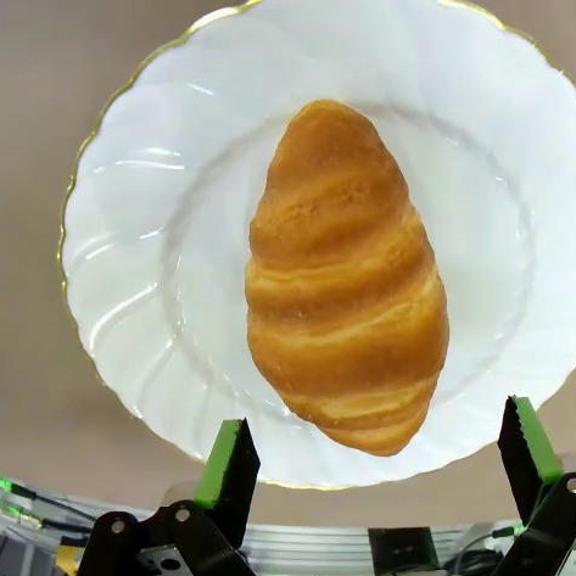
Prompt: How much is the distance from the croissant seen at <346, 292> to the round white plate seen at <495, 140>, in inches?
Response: approx 3in

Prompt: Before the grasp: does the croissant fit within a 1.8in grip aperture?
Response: No.

